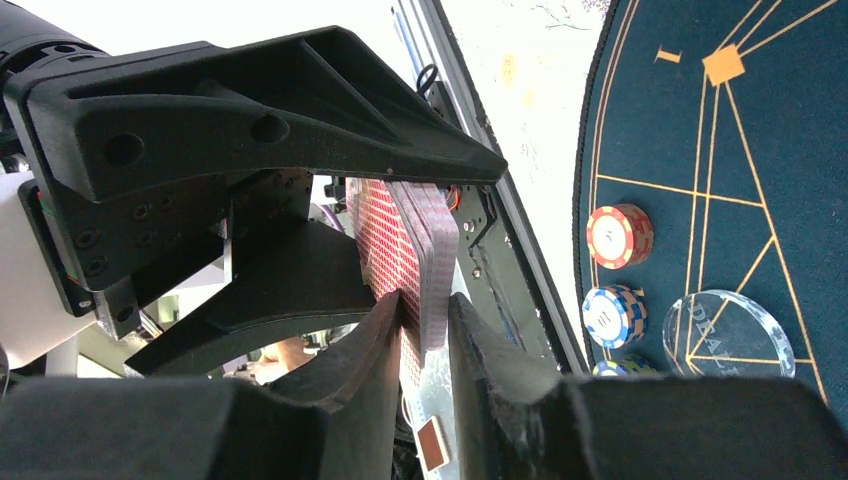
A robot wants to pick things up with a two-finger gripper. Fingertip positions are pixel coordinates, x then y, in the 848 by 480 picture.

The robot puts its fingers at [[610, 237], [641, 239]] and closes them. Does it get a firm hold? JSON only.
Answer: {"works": false, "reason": "too_narrow"}

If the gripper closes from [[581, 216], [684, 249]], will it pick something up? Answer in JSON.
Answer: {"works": true}

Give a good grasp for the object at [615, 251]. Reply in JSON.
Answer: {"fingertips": [[582, 225], [681, 250]]}

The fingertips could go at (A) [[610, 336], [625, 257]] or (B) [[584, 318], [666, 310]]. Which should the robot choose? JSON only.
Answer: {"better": "B", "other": "blocked"}

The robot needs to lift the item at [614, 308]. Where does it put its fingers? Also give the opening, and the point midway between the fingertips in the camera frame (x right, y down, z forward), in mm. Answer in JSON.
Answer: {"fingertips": [[579, 312], [673, 311]], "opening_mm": 86, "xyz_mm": [129, 45, 289]}

